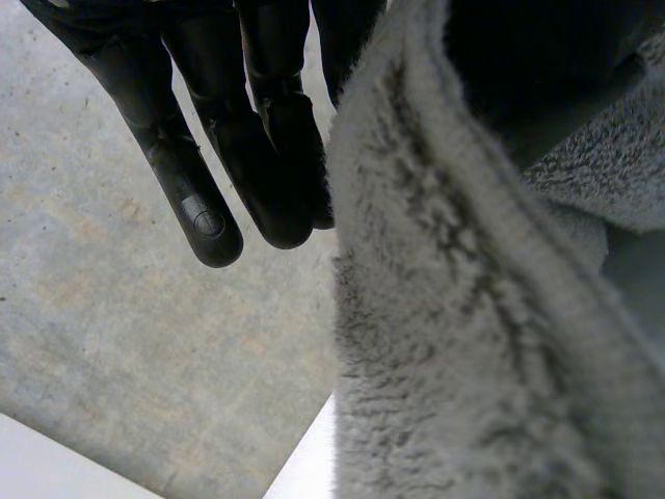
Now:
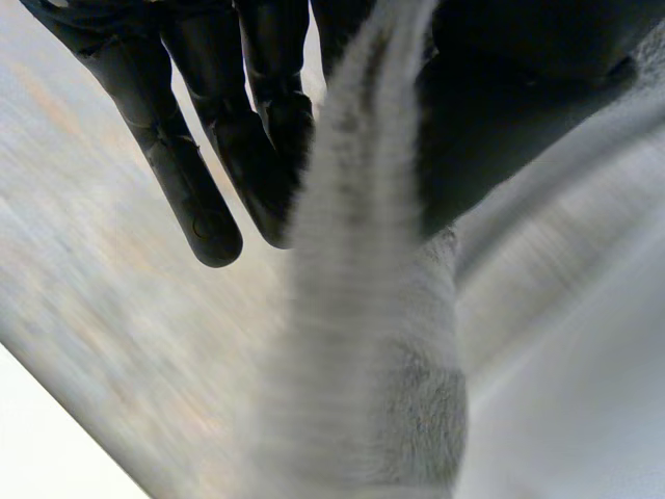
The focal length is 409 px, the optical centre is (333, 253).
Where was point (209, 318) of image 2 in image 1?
[130, 317]
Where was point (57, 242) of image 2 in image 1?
out of view
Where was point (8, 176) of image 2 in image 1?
out of view
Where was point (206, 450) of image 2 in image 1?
[155, 422]
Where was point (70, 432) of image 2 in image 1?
[30, 440]
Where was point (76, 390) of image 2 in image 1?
[26, 406]
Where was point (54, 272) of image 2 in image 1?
out of view
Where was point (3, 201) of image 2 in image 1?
out of view
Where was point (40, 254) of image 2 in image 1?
out of view
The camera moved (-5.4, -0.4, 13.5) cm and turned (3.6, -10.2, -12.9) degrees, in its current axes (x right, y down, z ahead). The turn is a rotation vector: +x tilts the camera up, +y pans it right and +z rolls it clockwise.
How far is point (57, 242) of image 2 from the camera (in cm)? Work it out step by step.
Match in image 1: out of view, so can't triangulate
Estimated depth ≈ 48.2 cm
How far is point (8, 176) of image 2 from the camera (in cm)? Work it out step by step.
Match in image 1: out of view, so can't triangulate
Estimated depth ≈ 47.9 cm
